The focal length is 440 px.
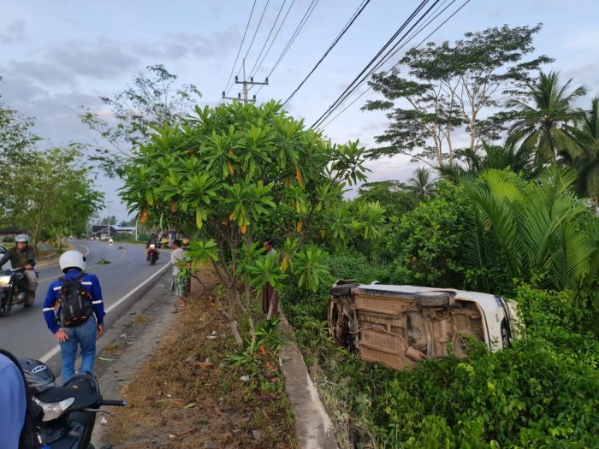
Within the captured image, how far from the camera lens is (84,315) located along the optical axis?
13.8ft

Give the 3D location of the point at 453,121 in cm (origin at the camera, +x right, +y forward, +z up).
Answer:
(1063, 3016, 711)

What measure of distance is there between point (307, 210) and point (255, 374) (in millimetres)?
2096

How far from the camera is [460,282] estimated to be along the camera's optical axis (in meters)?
6.64

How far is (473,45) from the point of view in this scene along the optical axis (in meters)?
28.3

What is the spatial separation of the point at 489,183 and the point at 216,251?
3862 millimetres

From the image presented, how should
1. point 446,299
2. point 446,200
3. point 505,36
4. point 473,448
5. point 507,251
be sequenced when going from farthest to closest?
point 505,36, point 446,200, point 507,251, point 446,299, point 473,448

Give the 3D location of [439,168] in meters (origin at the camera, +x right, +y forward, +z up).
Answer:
(3.49, 10.85, 1.39)

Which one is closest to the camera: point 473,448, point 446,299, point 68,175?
point 473,448

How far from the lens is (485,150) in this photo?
8.70 m

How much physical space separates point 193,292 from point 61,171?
2523 centimetres

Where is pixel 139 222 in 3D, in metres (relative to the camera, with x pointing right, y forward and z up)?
(-1.98, 5.39, 0.02)

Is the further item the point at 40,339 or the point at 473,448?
the point at 40,339

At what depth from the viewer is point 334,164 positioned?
5.75 m

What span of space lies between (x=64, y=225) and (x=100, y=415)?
141 feet

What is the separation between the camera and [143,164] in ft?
16.9

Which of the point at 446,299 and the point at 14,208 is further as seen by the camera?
the point at 14,208

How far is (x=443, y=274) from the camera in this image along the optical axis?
6684mm

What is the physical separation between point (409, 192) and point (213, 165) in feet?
67.3

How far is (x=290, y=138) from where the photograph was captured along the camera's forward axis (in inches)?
199

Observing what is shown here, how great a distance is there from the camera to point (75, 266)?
4.23 meters

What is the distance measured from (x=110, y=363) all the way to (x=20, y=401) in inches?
195

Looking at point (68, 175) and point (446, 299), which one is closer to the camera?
point (446, 299)
